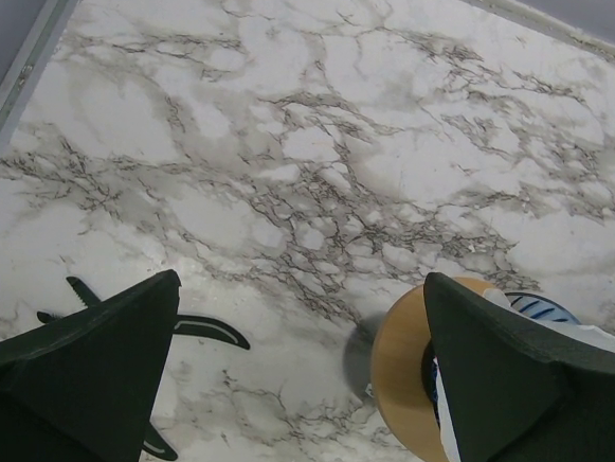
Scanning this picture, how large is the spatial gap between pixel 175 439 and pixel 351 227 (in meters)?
0.25

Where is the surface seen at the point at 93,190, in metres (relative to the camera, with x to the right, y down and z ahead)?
(-0.197, -0.038, 0.386)

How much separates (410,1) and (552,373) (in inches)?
20.69

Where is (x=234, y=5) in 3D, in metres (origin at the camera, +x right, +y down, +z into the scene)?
(-0.079, -0.245, 0.449)

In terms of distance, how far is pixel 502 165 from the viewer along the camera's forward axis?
465 millimetres

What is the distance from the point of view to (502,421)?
86mm

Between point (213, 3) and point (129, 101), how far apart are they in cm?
14.3

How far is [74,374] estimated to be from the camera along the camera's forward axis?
0.286ft

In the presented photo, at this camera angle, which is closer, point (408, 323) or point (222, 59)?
point (408, 323)

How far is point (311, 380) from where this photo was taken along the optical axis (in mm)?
383

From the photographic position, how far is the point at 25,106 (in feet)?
1.29

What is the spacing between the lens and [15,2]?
41.7 centimetres

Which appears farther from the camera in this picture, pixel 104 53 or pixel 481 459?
pixel 104 53

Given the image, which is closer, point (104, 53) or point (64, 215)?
point (64, 215)

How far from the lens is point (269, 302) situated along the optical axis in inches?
15.40

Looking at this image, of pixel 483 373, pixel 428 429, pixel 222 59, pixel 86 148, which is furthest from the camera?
pixel 222 59

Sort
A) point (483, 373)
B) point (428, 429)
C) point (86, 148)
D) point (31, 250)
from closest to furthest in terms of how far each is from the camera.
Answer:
1. point (483, 373)
2. point (428, 429)
3. point (31, 250)
4. point (86, 148)

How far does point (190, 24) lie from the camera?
1.430ft

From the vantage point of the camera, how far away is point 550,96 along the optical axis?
19.58 inches

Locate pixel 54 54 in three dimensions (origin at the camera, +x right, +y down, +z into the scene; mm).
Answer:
(-246, -171, 406)

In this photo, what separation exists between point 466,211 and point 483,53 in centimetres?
20.4

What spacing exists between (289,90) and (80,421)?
0.40 metres

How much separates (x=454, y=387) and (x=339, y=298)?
0.944ft
